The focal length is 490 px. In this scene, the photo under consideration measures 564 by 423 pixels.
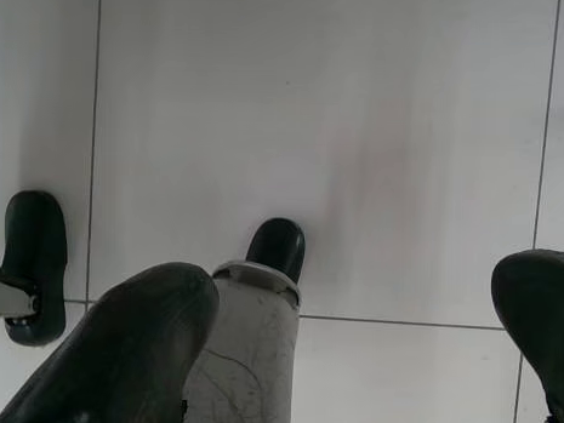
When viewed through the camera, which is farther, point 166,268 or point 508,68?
point 508,68

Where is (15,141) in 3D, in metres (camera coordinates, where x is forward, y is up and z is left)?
(0.611, 0.084, 0.318)

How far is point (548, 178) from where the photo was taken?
57.3cm

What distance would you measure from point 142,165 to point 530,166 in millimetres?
467

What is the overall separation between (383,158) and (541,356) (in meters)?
0.516

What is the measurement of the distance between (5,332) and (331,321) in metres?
0.402

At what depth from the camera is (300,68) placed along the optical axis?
588mm

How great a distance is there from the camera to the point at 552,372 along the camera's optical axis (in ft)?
0.256

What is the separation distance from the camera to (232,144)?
0.596 meters

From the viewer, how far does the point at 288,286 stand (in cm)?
36.1

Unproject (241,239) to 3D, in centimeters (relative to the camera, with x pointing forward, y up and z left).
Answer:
(60.0, -3.4, 4.8)

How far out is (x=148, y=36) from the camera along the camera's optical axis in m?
0.595

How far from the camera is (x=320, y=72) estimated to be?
586 millimetres

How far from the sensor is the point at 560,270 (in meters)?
0.084

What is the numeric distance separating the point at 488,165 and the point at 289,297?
359mm

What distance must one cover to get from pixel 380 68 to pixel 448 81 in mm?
83

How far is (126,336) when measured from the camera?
0.233 feet

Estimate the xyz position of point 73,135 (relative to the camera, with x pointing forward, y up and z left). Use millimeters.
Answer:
(606, 91, 248)

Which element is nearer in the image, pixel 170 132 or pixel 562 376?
pixel 562 376

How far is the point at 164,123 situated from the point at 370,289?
31.8 centimetres

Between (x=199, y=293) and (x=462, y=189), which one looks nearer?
(x=199, y=293)
